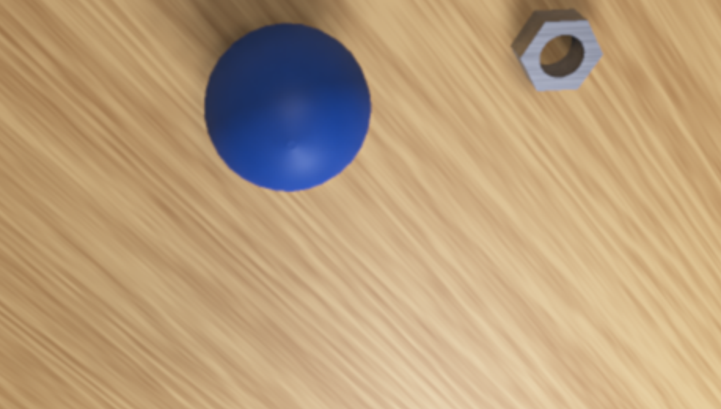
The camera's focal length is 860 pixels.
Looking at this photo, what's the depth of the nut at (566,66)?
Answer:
31.9 centimeters
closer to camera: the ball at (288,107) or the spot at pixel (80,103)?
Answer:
the ball at (288,107)
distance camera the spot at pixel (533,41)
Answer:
30.5 centimeters
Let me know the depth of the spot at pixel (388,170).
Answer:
34.0 centimeters
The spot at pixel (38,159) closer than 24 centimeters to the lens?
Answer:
no
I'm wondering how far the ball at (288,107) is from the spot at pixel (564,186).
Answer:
14.0 centimeters
